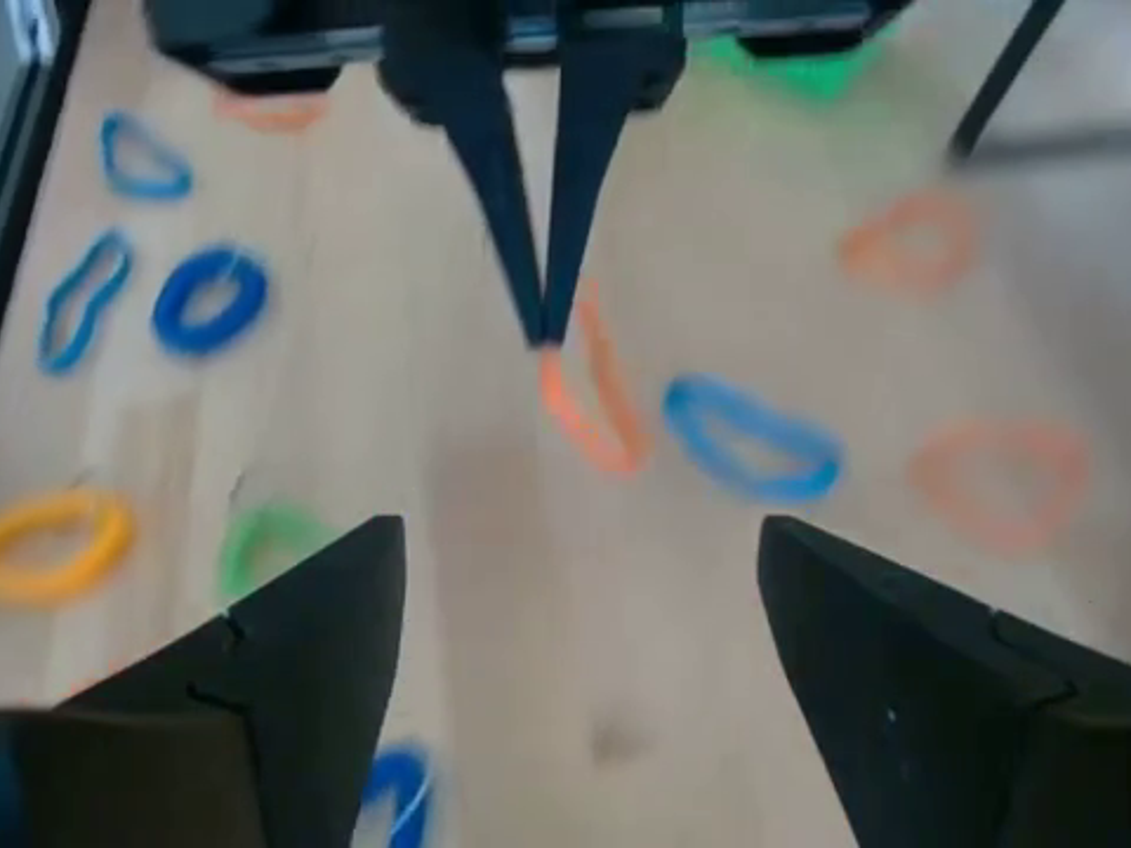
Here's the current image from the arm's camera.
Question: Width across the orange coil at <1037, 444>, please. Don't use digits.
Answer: Sixty-eight millimetres.

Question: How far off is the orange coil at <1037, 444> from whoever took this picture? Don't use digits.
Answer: Three hundred seventeen millimetres.

